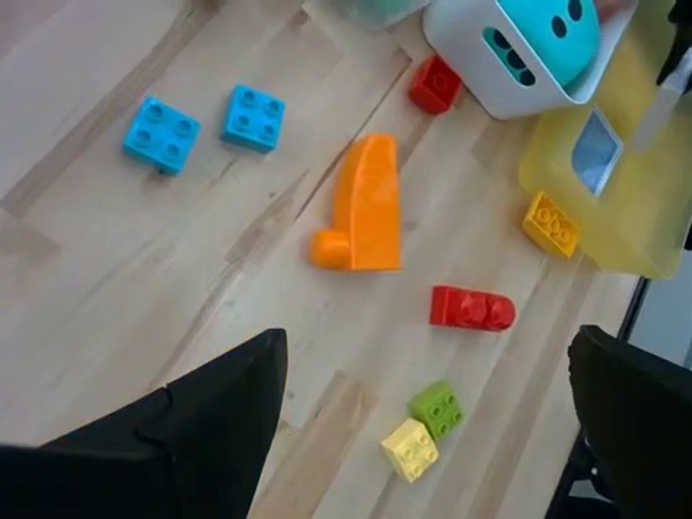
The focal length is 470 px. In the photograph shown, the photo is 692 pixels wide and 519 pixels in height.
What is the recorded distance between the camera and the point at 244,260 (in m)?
0.311

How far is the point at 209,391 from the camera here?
0.075 metres

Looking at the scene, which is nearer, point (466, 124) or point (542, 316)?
point (466, 124)

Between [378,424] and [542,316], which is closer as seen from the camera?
[378,424]

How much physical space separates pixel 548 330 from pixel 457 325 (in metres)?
0.134

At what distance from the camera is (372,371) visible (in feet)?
1.151

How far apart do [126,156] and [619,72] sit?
0.503 metres

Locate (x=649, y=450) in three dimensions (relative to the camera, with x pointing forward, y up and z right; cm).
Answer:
(7.2, -3.1, 5.0)

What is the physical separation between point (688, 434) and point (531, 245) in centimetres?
39.1

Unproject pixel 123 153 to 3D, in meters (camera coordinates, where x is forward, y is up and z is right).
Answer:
(0.282, 0.061, -0.129)

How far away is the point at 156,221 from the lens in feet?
0.948

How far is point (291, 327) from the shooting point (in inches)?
12.75

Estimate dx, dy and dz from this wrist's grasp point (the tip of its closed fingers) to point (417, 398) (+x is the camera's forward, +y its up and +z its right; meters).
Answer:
(0.254, -0.089, 0.037)

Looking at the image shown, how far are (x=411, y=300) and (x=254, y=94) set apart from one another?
188mm

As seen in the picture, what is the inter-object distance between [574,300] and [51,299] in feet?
1.436

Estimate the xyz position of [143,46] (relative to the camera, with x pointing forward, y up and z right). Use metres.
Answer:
(0.289, 0.127, -0.120)

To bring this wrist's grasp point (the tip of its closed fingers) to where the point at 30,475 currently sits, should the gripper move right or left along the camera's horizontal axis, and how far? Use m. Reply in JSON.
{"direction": "left", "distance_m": 0.046}

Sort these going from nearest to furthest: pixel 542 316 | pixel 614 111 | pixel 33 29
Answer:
pixel 33 29, pixel 542 316, pixel 614 111

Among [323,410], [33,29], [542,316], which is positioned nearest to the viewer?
[33,29]

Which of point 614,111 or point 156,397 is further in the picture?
point 614,111

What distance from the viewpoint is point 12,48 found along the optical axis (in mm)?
261

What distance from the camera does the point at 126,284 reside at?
0.281m

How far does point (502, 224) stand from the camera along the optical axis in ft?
1.363

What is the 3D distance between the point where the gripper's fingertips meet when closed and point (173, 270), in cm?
22.2

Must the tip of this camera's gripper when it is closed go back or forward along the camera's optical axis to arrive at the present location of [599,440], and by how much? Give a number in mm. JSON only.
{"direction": "back", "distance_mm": 21}

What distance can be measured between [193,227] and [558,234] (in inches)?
12.33

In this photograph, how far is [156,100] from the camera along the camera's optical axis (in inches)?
10.66
